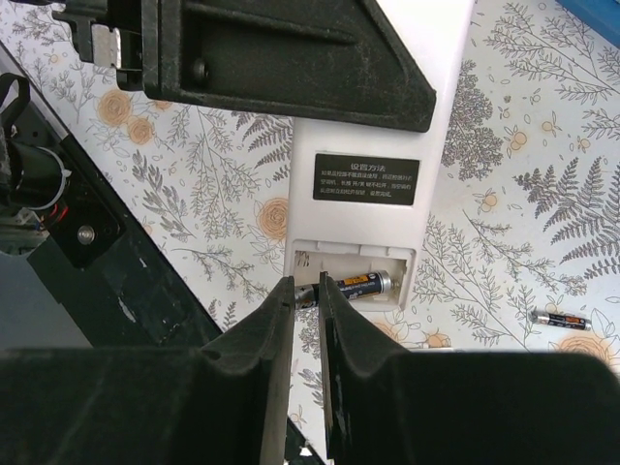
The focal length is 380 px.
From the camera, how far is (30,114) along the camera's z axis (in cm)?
40.9

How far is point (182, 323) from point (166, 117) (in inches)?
8.25

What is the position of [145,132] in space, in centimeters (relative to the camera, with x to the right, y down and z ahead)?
(-17.0, -10.8, 39.2)

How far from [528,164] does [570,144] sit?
0.037 meters

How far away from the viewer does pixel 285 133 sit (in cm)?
36.6

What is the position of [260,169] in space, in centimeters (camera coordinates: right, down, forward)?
(-4.9, -6.6, 36.9)

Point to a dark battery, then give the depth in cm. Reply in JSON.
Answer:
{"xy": [363, 285], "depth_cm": 15.3}

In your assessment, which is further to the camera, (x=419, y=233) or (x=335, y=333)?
(x=419, y=233)

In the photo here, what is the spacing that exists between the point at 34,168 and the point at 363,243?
0.358 metres

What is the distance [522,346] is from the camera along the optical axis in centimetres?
32.4

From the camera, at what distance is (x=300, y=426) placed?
35.4 cm

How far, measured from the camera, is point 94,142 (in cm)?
40.1

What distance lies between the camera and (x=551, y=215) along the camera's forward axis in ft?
1.063

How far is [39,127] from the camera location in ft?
1.338

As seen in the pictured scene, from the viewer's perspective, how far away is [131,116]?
39.5cm

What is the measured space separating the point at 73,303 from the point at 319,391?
274 millimetres

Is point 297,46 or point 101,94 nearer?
point 297,46
